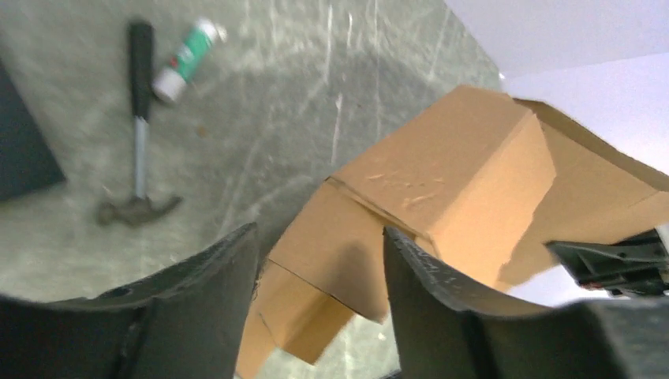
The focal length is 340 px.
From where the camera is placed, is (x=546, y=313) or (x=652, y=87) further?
(x=652, y=87)

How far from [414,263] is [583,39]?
895mm

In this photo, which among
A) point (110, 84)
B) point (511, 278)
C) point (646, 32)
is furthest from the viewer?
point (646, 32)

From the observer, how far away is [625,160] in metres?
0.30

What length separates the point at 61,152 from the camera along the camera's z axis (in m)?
0.25

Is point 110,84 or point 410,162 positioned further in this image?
point 110,84

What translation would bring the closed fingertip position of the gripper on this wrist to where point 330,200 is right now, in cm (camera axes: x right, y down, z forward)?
(0.4, -1.3, 3.2)

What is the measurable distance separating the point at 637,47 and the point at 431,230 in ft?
2.98

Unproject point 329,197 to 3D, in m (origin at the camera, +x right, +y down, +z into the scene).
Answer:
(-0.002, 0.003, 0.182)

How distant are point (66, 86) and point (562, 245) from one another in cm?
53.2

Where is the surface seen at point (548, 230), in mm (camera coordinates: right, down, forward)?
(259, 46, 407)

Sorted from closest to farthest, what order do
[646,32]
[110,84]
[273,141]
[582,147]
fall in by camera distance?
[110,84], [582,147], [273,141], [646,32]

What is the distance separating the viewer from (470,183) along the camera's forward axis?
0.20 m

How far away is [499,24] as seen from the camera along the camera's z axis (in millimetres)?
720

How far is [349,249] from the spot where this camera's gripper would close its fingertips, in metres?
0.03

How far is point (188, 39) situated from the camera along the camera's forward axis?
300 millimetres

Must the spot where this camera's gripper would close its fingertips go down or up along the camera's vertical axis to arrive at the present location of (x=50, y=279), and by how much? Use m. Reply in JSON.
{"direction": "down", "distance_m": 0.048}

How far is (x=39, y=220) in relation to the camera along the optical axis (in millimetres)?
244

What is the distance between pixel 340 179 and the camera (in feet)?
0.61

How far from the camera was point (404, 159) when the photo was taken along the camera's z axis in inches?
8.09

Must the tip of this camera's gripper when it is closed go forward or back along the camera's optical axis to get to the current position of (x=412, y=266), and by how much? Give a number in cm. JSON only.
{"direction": "back", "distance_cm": 5.3}

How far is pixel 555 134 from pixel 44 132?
40.8 centimetres

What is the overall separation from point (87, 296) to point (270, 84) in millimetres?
265

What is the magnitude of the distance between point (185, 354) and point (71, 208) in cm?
24.7

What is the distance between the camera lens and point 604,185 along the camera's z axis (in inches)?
13.10

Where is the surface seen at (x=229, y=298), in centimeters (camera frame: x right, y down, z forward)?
(-3.3, 3.4, 10.7)

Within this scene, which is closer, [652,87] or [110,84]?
[110,84]
